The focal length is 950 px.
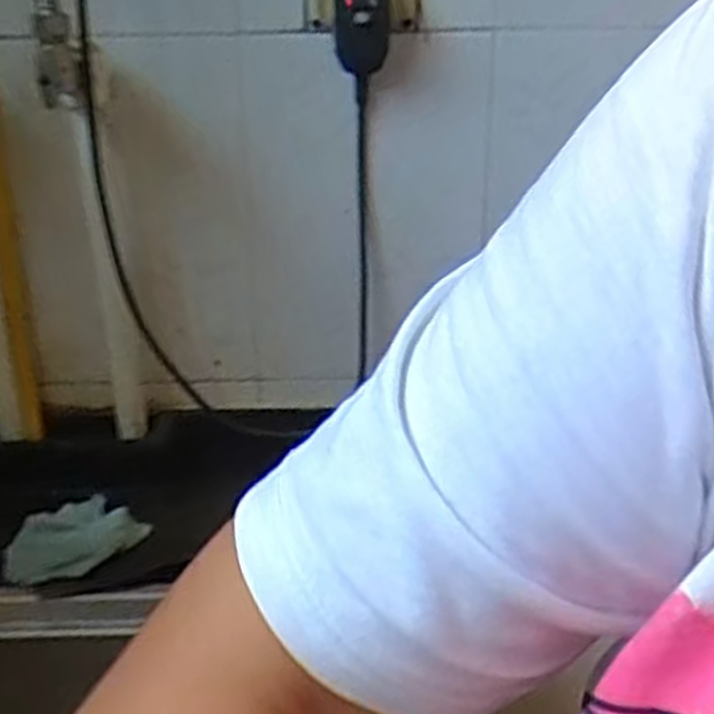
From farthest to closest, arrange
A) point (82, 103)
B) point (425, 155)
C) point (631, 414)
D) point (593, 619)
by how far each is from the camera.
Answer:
1. point (425, 155)
2. point (82, 103)
3. point (593, 619)
4. point (631, 414)

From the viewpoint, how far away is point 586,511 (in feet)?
0.740

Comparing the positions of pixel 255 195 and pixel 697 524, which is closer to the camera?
pixel 697 524

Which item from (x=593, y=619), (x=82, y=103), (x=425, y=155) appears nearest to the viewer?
(x=593, y=619)

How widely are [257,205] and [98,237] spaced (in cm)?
13.4

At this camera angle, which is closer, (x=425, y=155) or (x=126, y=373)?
(x=425, y=155)

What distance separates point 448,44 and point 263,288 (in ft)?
0.856

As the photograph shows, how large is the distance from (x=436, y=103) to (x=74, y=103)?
0.275 meters

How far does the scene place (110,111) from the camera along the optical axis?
724 millimetres

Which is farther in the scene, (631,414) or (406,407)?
(406,407)

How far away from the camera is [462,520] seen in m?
0.236

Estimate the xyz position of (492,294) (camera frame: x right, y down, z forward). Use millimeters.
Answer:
(36, -16, 248)

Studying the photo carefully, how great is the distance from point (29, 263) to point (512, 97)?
0.423 metres

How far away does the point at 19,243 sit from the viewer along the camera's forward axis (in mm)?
786

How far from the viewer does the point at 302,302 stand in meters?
0.858

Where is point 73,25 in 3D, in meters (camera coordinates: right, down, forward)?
(-0.200, -0.233, 0.672)

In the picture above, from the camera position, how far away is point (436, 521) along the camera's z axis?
0.782ft

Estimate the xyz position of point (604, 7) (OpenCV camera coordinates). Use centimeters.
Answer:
(19.0, -26.8, 73.0)

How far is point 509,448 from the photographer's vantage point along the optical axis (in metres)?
0.230

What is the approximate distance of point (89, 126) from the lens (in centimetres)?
70.2

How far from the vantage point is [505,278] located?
0.247 metres

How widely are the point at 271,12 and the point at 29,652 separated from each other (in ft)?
1.741

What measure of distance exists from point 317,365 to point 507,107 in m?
0.284
